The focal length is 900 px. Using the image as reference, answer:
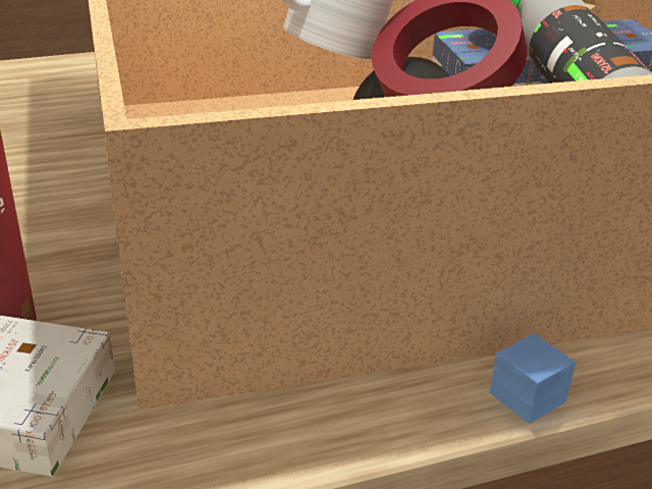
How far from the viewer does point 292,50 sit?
2.695ft

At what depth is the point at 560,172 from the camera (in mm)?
478

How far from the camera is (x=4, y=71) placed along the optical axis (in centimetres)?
87.2

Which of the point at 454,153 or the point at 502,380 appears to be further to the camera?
the point at 502,380

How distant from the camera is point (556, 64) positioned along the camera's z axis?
630 mm

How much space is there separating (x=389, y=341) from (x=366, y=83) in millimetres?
250

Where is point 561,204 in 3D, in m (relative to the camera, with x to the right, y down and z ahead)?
(0.129, -0.022, 0.490)

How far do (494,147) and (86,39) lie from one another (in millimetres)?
2384

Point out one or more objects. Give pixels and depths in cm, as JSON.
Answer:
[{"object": "cube", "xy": [532, 377], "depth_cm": 47.9}]

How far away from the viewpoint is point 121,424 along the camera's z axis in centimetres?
48.4

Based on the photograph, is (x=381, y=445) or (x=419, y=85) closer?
(x=381, y=445)

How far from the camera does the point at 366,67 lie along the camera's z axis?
85.0cm

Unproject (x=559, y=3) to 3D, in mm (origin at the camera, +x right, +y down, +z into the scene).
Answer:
(171, -176, 656)

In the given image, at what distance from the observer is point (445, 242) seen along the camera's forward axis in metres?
0.485

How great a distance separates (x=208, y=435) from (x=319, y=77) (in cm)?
45.0

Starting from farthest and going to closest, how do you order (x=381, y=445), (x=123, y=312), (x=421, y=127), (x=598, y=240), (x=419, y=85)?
(x=419, y=85), (x=123, y=312), (x=598, y=240), (x=381, y=445), (x=421, y=127)

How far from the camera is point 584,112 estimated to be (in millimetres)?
461

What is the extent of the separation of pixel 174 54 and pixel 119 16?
5.8 centimetres
